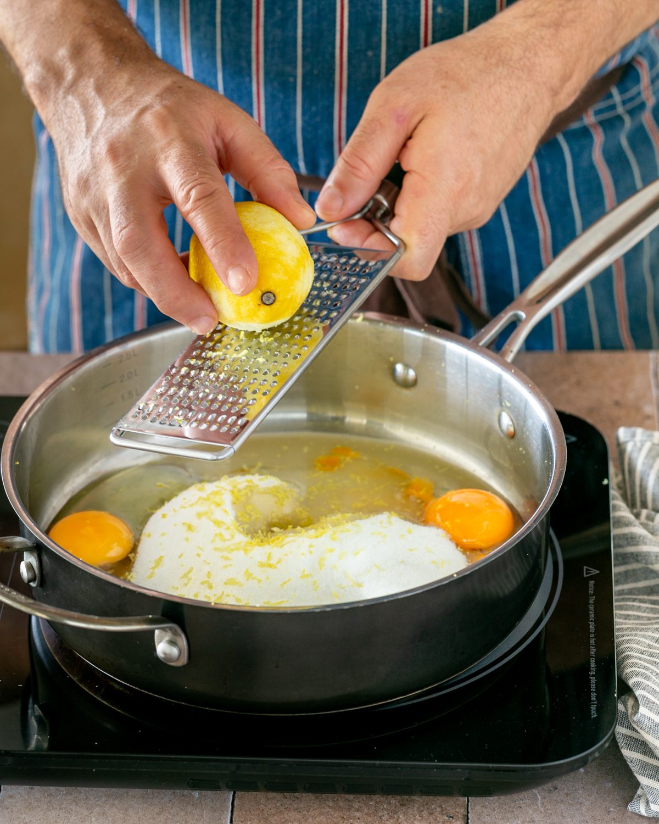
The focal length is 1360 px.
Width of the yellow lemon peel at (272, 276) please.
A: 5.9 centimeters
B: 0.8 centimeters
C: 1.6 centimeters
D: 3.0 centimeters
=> A
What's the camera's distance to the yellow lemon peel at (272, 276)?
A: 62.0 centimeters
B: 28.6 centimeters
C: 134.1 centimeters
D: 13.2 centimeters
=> A
